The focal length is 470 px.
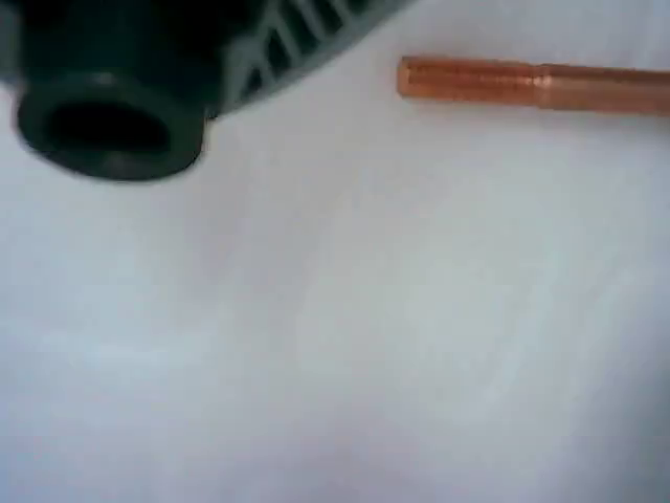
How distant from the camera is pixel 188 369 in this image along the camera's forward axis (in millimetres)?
222

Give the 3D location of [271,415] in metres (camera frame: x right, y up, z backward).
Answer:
(-0.026, -0.076, -0.213)

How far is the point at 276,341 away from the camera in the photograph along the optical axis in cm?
22.3

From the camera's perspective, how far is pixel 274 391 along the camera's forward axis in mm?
216

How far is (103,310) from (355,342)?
0.400ft

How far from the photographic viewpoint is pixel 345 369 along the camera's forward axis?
21.7 centimetres

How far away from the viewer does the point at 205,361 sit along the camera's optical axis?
22.2cm

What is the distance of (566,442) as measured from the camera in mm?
198

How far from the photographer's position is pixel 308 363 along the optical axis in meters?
0.22

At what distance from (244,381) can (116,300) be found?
0.244ft

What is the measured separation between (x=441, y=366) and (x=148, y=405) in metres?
0.13

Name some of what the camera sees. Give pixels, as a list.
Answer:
- sleeve (105, 126)

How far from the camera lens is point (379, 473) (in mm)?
201

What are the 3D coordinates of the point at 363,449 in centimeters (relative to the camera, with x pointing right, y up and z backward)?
(1.5, -8.8, -20.5)

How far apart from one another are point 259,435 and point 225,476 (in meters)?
0.02
